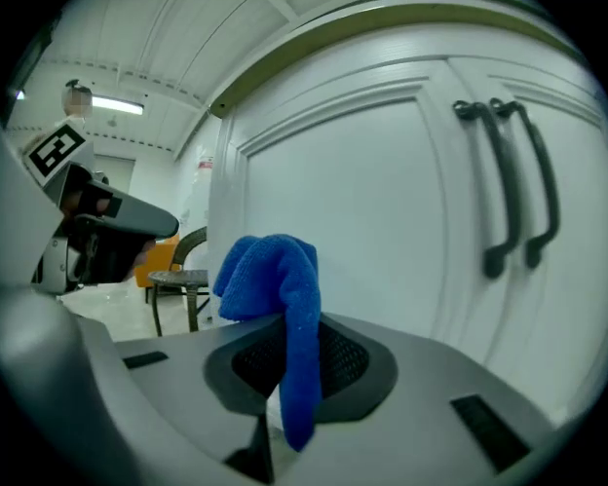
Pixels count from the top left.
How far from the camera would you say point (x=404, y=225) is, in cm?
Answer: Roughly 8.9 centimetres from the viewpoint.
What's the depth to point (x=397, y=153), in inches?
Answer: Depth: 3.4 inches.
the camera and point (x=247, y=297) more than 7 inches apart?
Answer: no
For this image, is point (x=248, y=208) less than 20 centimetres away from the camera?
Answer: yes
